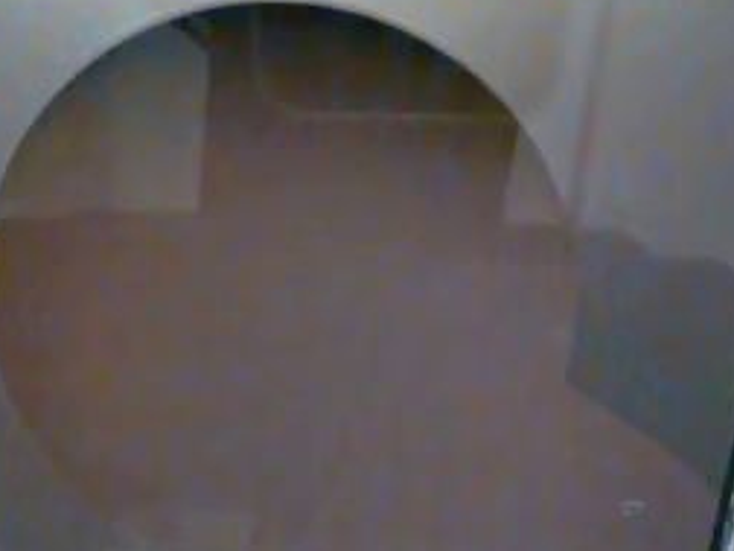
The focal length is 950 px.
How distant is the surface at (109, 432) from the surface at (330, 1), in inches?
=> 1.5
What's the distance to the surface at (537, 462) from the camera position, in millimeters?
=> 81
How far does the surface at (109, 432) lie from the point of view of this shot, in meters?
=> 0.078
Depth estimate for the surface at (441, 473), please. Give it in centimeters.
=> 8.0
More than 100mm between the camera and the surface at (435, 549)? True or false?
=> false
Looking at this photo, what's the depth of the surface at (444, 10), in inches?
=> 2.8
